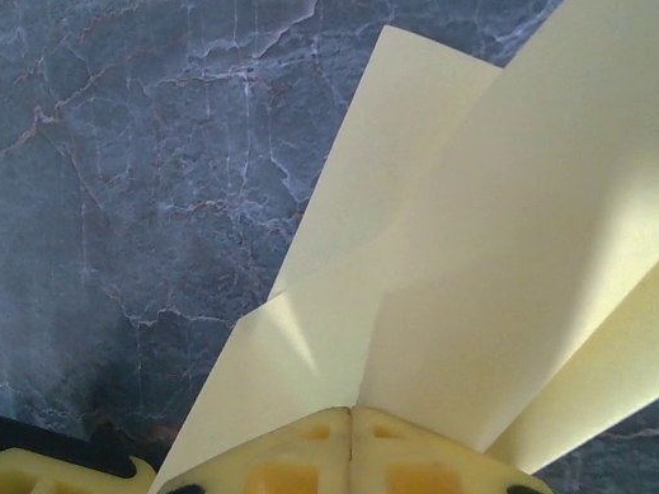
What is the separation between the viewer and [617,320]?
68 millimetres

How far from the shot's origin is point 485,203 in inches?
3.06

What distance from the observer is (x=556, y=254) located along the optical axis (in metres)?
0.072

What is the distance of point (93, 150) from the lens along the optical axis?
0.465ft

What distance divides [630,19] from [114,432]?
15.0 centimetres

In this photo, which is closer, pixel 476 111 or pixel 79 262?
pixel 476 111

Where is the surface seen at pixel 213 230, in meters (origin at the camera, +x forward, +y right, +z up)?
(0.116, -0.026, 0.004)

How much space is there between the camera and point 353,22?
9.4cm

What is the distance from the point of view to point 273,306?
10.3 centimetres

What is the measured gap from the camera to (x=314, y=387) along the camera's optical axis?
97 mm

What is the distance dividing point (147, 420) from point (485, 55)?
118 mm

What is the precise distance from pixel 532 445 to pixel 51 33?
0.168 m

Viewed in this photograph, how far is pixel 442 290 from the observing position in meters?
0.082

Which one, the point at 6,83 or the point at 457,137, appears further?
the point at 6,83

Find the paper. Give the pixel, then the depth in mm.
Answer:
(552, 238), 72 mm

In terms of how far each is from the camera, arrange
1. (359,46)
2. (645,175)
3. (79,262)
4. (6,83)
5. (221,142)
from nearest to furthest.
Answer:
(645,175) → (359,46) → (221,142) → (79,262) → (6,83)

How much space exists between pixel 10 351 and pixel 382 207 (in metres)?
0.149

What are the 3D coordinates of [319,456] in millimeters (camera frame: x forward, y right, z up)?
(71, -1, -30)
